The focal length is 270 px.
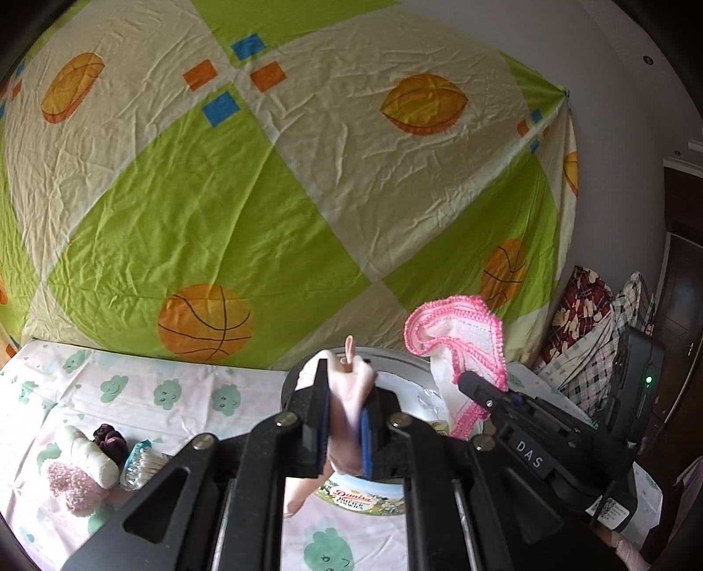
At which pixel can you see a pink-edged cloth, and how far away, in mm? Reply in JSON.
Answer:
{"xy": [457, 329], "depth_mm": 200}

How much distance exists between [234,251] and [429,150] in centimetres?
30.9

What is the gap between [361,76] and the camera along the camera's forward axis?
269mm

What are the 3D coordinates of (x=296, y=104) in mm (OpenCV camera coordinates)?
(-59, -243, 265)

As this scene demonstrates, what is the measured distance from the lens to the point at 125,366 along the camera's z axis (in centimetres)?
32.3

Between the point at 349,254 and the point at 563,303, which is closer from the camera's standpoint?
the point at 349,254

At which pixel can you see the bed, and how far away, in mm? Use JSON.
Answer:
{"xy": [176, 395], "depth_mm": 316}

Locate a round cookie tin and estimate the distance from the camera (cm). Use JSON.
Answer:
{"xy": [365, 499], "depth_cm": 20.3}

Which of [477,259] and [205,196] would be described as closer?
[205,196]

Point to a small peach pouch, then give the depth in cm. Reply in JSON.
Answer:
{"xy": [352, 386], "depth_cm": 9.5}

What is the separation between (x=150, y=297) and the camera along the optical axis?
0.302 meters

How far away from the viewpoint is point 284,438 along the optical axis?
0.068 metres

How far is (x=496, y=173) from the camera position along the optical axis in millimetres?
380

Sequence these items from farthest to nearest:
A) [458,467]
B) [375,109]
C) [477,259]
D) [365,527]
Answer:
1. [477,259]
2. [375,109]
3. [365,527]
4. [458,467]

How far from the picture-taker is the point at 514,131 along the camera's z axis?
1.197 ft

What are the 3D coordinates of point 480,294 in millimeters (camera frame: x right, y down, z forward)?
(276, -12, 491)

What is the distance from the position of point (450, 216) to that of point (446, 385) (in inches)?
11.07

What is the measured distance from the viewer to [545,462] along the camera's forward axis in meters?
0.088

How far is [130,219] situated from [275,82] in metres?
0.253

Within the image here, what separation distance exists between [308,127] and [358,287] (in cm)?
23.7

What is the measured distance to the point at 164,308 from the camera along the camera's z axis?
0.314 m
